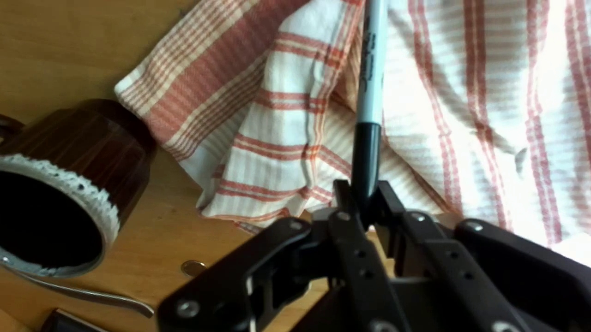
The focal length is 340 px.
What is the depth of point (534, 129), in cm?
19.5
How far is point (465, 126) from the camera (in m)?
0.20
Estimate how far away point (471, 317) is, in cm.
7.3
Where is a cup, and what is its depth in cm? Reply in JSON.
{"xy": [76, 157], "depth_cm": 16.4}
